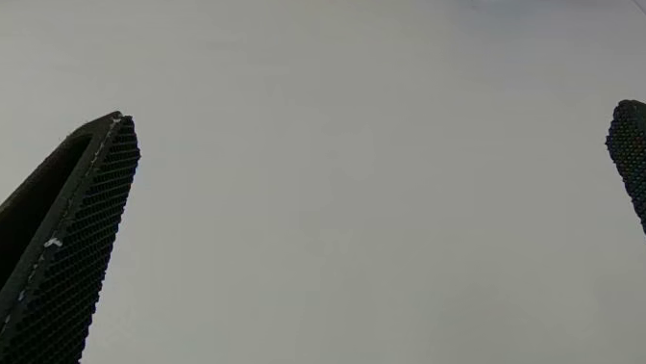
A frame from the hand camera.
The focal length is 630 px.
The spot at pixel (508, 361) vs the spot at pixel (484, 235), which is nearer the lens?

The spot at pixel (508, 361)

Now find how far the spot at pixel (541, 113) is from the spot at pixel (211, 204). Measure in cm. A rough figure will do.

~20 cm

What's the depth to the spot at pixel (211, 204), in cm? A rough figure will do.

~31 cm

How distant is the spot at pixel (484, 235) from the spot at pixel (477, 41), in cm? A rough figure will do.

~19 cm

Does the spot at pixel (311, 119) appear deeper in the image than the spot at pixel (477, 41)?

No

